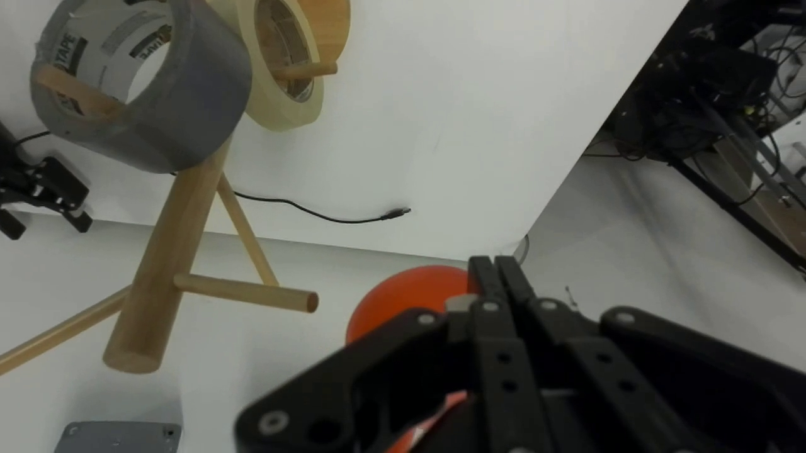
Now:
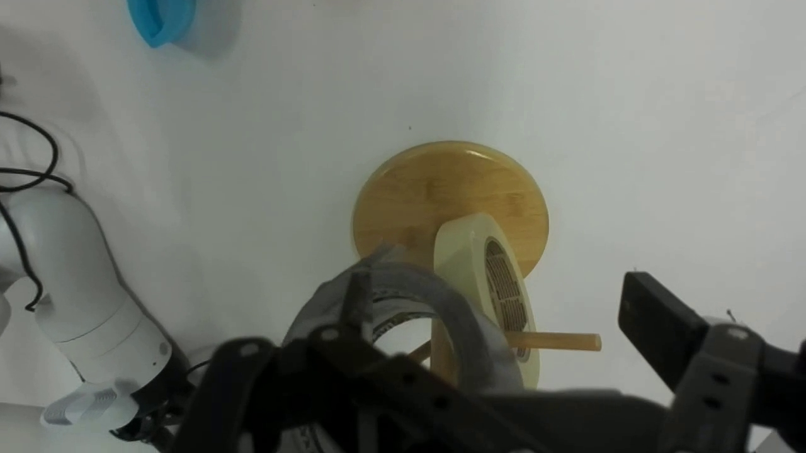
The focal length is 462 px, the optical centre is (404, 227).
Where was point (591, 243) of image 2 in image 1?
[390, 30]
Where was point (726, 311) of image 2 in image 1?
[502, 104]
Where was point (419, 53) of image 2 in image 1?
out of view
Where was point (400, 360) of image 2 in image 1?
on the gripper
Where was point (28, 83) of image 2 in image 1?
out of view
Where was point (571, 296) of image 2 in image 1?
[378, 84]
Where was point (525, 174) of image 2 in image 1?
out of view
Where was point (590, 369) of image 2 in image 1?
[401, 158]
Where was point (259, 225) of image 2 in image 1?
out of view
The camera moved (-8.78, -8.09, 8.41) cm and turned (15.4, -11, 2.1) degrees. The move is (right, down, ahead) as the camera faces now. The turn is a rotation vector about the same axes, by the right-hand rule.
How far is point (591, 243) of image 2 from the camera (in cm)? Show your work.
Same point in image 1: (390, 30)
Lens distortion: small
Without the rotation = (390, 30) rotated by (-15.4, 11, -2.1) degrees = (473, 163)
Disparity in x = 473 − 591 = -118 px
Pixels from centre = 473 − 404 = 69 px
Depth = (focal length × move right − pixels from centre × move ahead) ÷ disparity = (462 × (-8.78) − 69 × 8.41) ÷ (-118) = (-4056.36 − 580.29) ÷ (-118) = -4636.65 ÷ (-118) = 39.3 cm
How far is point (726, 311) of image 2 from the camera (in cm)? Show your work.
Same point in image 1: (502, 104)
Lens distortion: small
Without the rotation = (502, 104) rotated by (-15.4, 11, -2.1) degrees = (592, 223)
Disparity in x = 592 − 726 = -134 px
Pixels from centre = 592 − 404 = 188 px
Depth = (focal length × move right − pixels from centre × move ahead) ÷ disparity = (462 × (-8.78) − 188 × 8.41) ÷ (-134) = (-4056.36 − 1581.08) ÷ (-134) = -5637.44 ÷ (-134) = 42.1 cm
